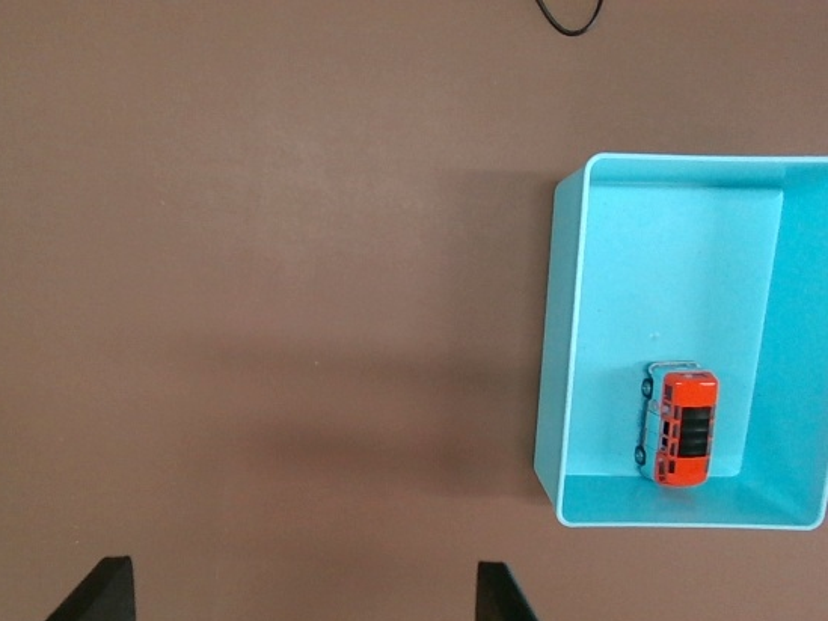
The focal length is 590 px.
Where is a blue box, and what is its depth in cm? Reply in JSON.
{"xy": [688, 256], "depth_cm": 57.6}
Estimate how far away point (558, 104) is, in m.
0.554
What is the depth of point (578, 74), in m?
0.549
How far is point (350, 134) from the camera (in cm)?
56.0
